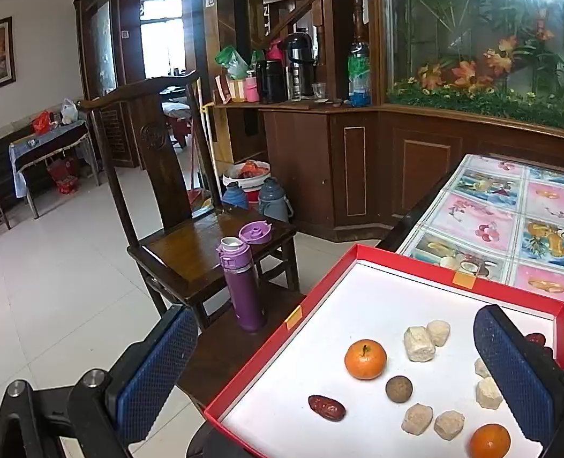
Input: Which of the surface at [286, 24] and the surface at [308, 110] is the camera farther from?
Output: The surface at [286, 24] is deeper.
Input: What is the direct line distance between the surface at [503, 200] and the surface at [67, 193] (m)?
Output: Somewhere around 3.90 m.
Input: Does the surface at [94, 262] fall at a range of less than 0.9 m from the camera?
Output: no
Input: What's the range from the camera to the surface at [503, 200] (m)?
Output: Maybe 0.51 m.
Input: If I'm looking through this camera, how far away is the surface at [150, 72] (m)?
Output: 3.57 m or so.
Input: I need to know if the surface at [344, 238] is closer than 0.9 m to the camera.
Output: no
